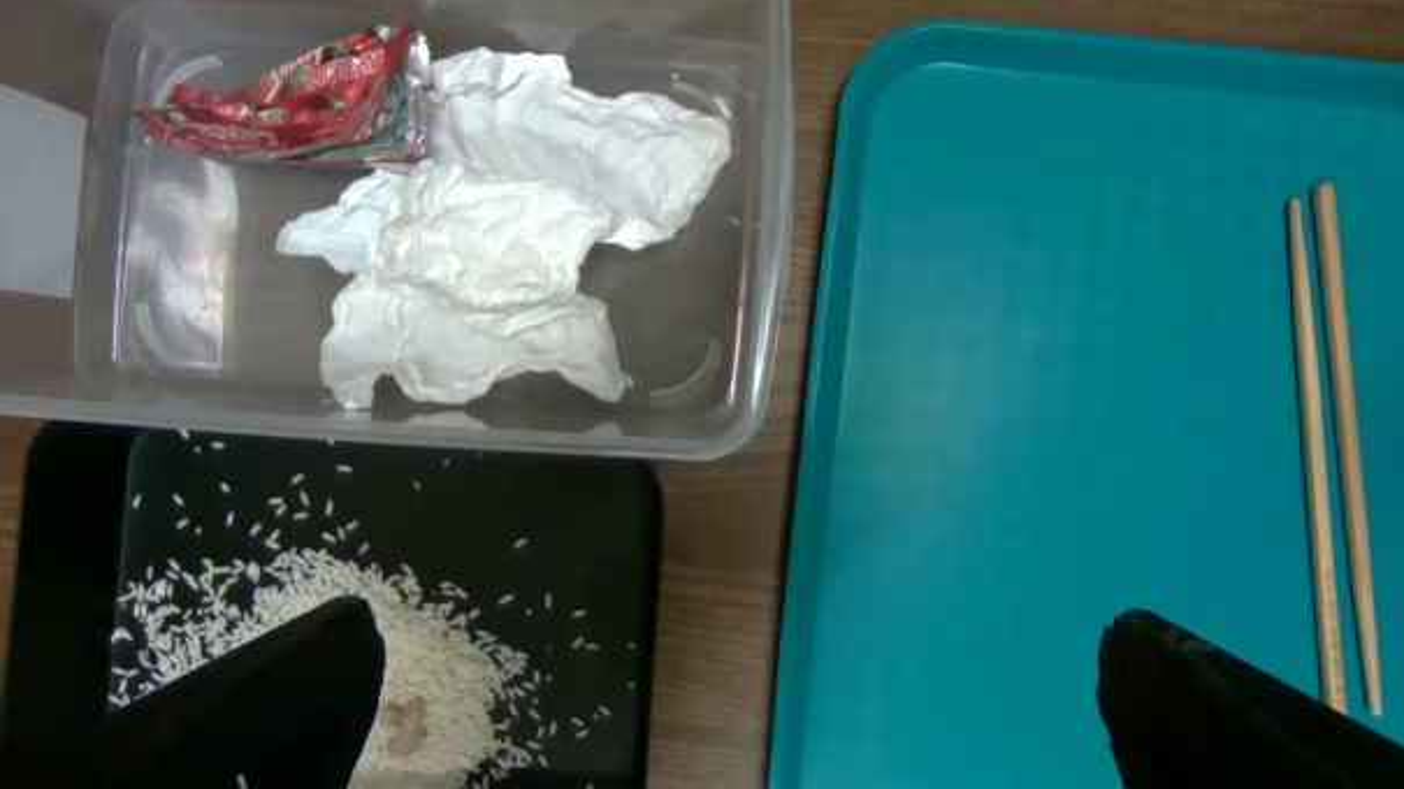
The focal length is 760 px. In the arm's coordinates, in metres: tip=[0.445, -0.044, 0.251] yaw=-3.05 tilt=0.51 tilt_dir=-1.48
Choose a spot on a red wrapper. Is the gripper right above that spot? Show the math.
Red wrapper: at (333, 107)
Spot straight below the gripper: (740, 475)
Error right in the image ≈ -0.175 m
Error up in the image ≈ 0.156 m
Image right, in the arm's axes = (cos(yaw), sin(yaw)) = (cos(-3.05), sin(-3.05)) = (-0.996, -0.091)
Image up, in the arm's axes = (-sin(yaw), cos(yaw)) = (0.091, -0.996)
Move = error right * image right + error up * image up = -0.175 * (-0.996, -0.091) + 0.156 * (0.091, -0.996) = (0.188, -0.139) m
Target = tip + move = (0.445, -0.044) + (0.188, -0.139) = (0.633, -0.183) m
Distance to move = sqrt(0.188^2 + (-0.139)^2) = 0.234 m
Lined up (within 0.02 m)? 0.234 >= 0.02, so no
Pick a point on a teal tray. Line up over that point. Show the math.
Teal tray: at (1054, 479)
Spot straight below the gripper: (740, 475)
Error right in the image ≈ 0.145 m
Error up in the image ≈ 0.001 m
Image right, in the arm's axes = (cos(yaw), sin(yaw)) = (cos(-3.05), sin(-3.05)) = (-0.996, -0.091)
Image up, in the arm's axes = (-sin(yaw), cos(yaw)) = (0.091, -0.996)
Move = error right * image right + error up * image up = 0.145 * (-0.996, -0.091) + 0.001 * (0.091, -0.996) = (-0.144, -0.014) m
Target = tip + move = (0.445, -0.044) + (-0.144, -0.014) = (0.301, -0.058) m
Distance to move = sqrt((-0.144)^2 + (-0.014)^2) = 0.145 m
Lined up before moving (within 0.02 m)? 0.145 >= 0.02, so no
